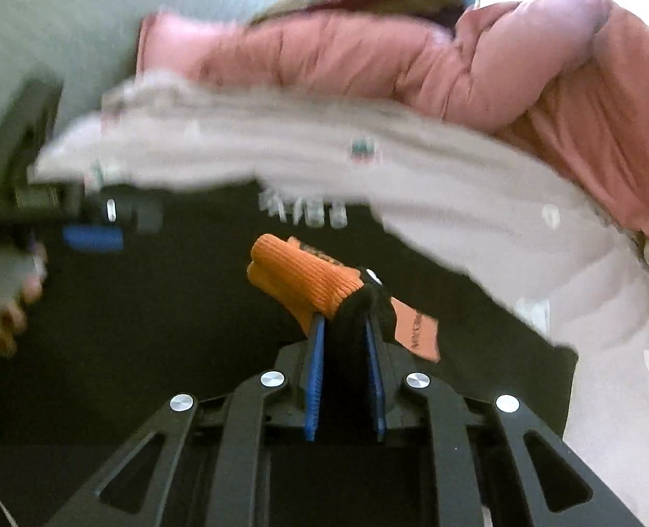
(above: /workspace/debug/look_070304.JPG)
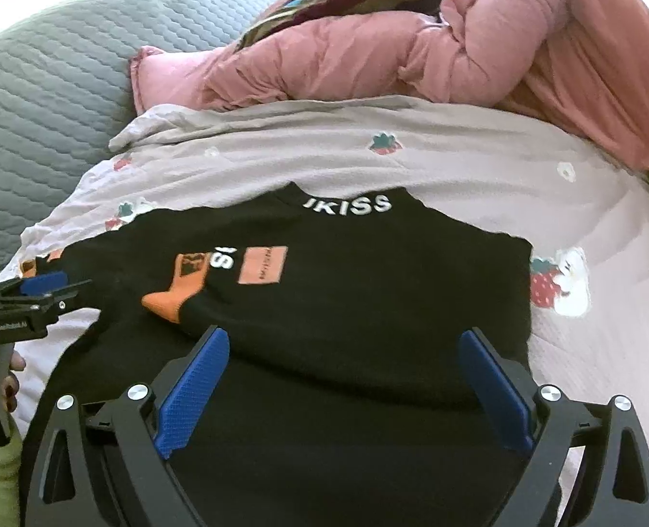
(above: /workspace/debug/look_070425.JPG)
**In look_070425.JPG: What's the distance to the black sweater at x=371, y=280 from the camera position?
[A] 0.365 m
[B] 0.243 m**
[B] 0.243 m

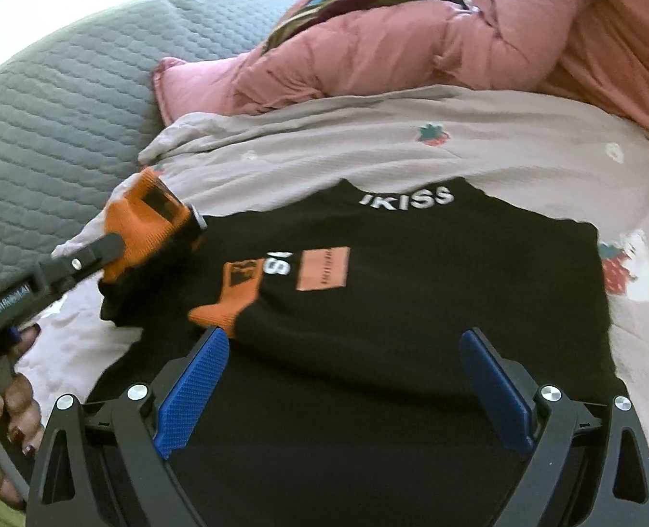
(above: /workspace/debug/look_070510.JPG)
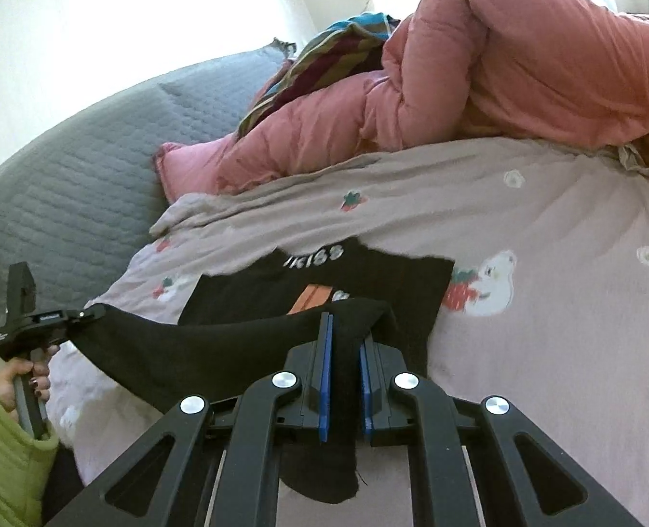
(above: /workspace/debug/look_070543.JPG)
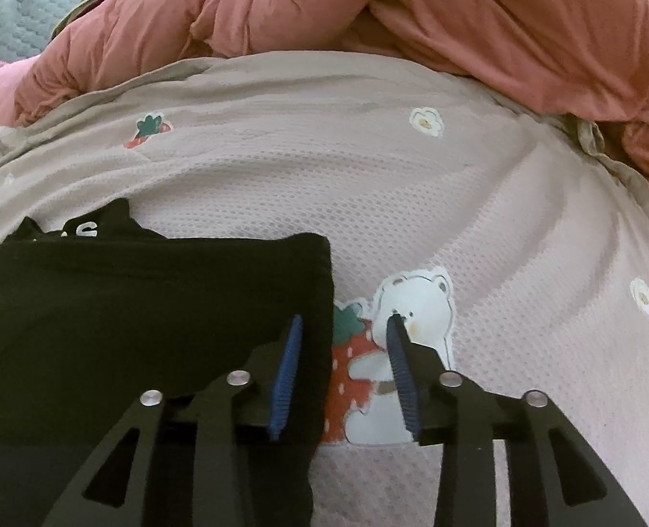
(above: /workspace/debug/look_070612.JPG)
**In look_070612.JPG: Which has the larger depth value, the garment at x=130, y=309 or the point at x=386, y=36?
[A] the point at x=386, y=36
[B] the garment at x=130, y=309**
[A] the point at x=386, y=36

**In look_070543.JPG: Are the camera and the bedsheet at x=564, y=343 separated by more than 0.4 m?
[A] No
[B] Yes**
[A] No

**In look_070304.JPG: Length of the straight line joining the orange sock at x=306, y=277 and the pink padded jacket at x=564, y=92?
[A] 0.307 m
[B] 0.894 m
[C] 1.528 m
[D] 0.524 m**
[D] 0.524 m

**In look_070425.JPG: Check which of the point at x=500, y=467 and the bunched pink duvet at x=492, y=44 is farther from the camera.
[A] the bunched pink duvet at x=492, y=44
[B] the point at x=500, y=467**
[A] the bunched pink duvet at x=492, y=44

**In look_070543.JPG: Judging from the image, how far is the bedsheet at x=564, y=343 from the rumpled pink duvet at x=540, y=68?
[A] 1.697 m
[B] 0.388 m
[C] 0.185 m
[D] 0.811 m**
[B] 0.388 m

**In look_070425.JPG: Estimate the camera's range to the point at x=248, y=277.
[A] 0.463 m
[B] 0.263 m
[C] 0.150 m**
[B] 0.263 m

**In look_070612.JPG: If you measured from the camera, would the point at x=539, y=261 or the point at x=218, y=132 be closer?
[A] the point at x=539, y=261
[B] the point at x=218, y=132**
[A] the point at x=539, y=261

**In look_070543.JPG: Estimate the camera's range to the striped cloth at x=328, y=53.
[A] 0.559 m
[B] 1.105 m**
[A] 0.559 m

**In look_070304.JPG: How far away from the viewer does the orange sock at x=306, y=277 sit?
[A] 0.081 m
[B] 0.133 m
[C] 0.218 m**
[B] 0.133 m

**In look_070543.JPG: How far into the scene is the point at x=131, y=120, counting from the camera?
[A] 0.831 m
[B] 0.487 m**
[A] 0.831 m

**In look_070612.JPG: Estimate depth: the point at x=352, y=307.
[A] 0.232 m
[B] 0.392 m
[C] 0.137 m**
[C] 0.137 m

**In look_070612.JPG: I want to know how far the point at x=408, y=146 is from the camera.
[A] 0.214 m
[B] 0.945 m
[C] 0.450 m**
[A] 0.214 m

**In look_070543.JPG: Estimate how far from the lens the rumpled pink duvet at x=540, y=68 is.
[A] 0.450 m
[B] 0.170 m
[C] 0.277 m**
[C] 0.277 m

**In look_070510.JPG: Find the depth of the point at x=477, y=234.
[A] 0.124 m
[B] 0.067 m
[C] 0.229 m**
[C] 0.229 m

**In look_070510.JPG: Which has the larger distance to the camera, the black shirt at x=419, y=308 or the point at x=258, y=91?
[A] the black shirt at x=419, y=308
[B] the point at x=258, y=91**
[B] the point at x=258, y=91

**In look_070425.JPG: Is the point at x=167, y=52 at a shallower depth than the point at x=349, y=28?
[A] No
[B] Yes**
[A] No

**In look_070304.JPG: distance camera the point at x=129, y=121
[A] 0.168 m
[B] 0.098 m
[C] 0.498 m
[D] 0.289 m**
[C] 0.498 m

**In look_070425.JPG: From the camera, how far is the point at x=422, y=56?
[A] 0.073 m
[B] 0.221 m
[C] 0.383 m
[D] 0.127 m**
[C] 0.383 m

